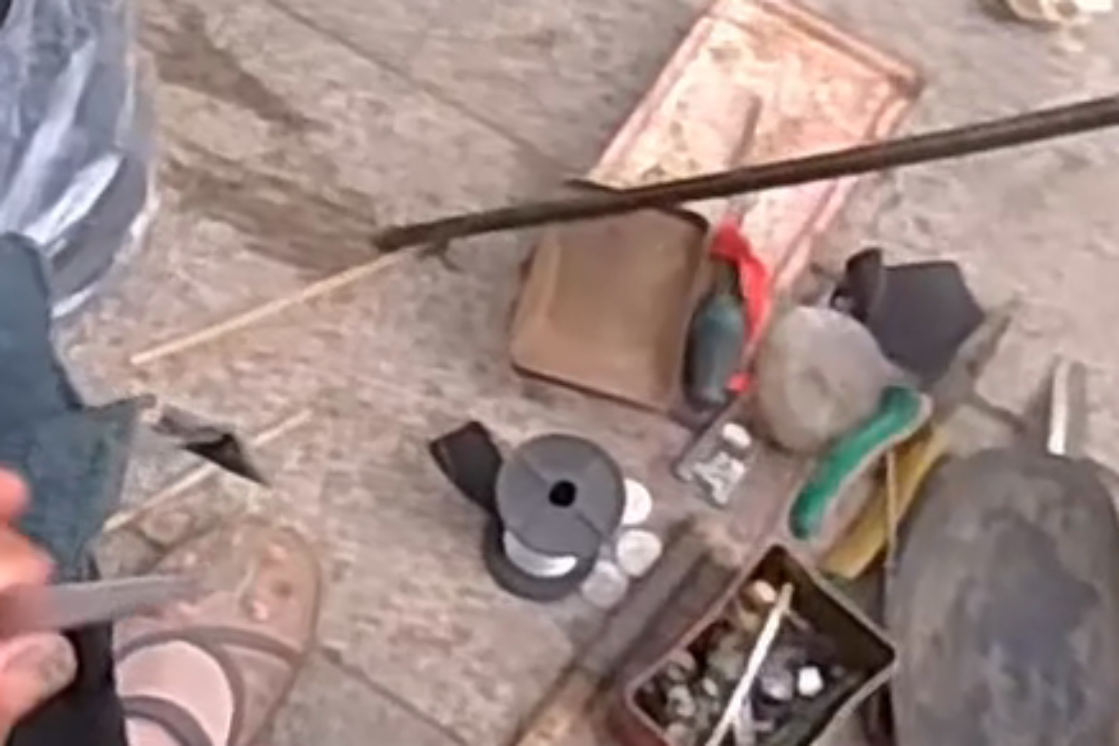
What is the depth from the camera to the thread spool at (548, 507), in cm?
84.7
